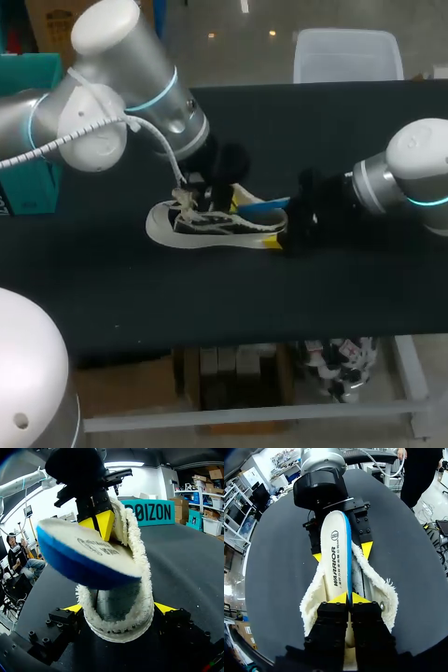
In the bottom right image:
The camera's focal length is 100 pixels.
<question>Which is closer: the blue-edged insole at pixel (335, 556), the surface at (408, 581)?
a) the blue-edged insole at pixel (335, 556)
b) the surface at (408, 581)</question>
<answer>a</answer>
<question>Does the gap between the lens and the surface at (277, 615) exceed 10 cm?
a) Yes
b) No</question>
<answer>a</answer>
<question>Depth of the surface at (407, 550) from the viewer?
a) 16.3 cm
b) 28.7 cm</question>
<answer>a</answer>
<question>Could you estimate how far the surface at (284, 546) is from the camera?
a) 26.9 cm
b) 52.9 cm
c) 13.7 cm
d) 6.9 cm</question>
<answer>a</answer>
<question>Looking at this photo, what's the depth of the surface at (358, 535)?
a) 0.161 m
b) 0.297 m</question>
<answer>a</answer>
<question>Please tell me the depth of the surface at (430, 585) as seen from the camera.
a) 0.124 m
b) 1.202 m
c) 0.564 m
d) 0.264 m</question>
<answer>a</answer>
